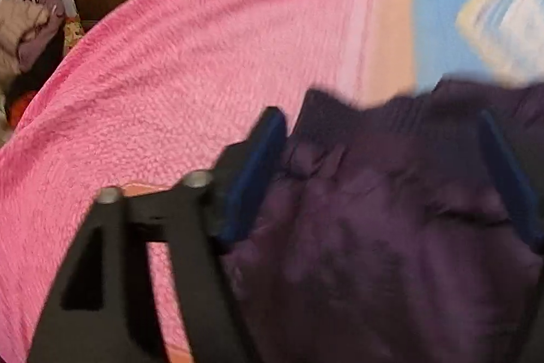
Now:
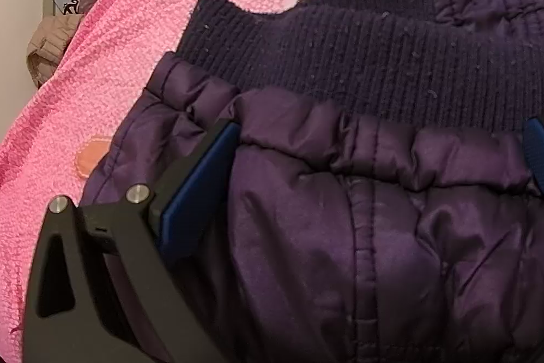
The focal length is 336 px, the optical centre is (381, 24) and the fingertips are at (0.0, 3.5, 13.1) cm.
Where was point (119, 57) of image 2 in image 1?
[152, 98]
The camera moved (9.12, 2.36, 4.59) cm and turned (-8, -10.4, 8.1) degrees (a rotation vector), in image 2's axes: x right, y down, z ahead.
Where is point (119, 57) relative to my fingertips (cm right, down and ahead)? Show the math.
Same point in image 1: (152, 98)
Lens distortion: too large to triangulate
Depth ≈ 23.4 cm
Right of the camera ≈ -23.7 cm
Down from the camera ≈ 2.9 cm
From the fingertips = (right, down, depth) - fingertips = (-23.7, 2.9, 23.4) - (0.0, 3.5, 13.1) = (-23.7, -0.6, 10.3) cm
Between the fingers? no
